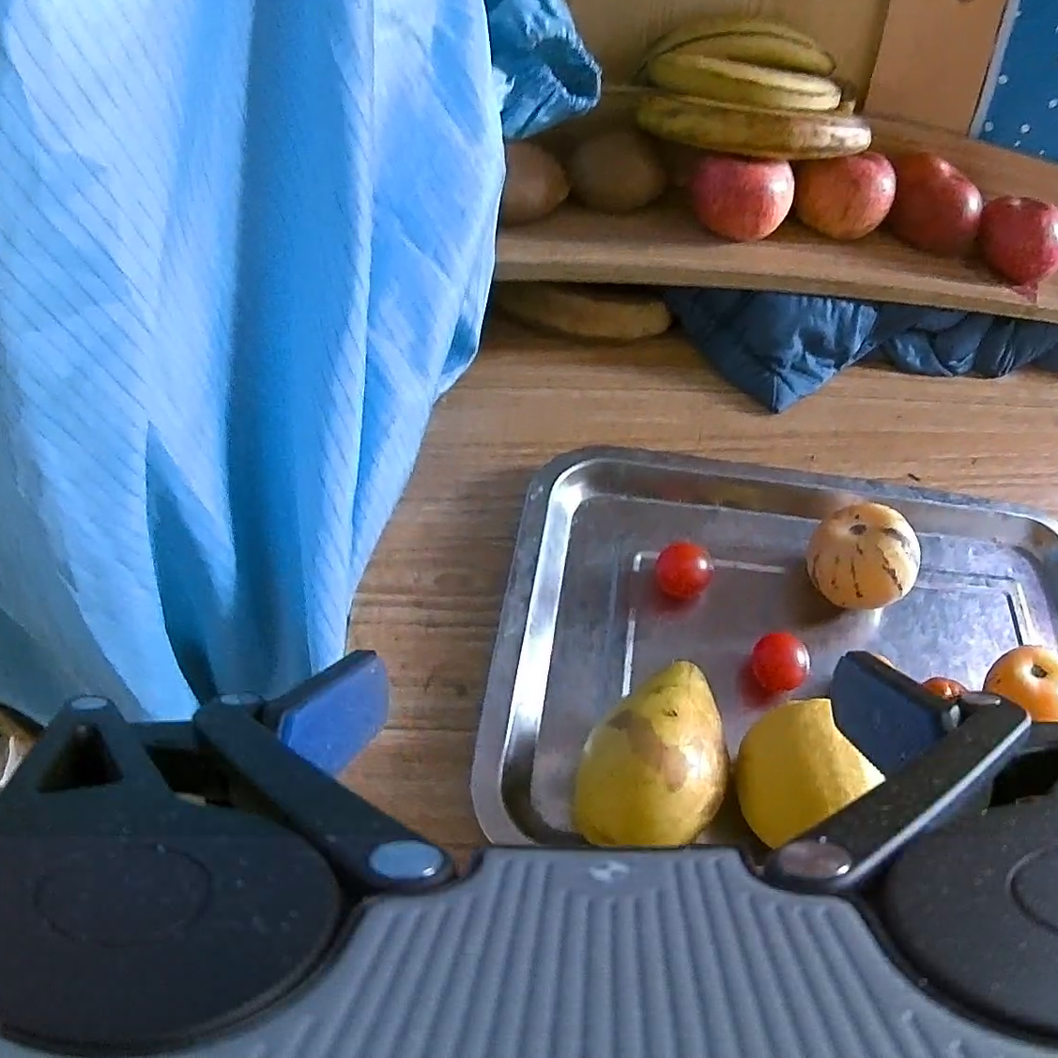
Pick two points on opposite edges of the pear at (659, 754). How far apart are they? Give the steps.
True span ≈ 4.8 cm
Edges: (581, 754), (727, 754)
Span in the image = 727 - 581 = 146 px
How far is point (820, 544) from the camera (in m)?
0.30
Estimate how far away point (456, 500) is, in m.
0.33
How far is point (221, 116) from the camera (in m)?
0.18
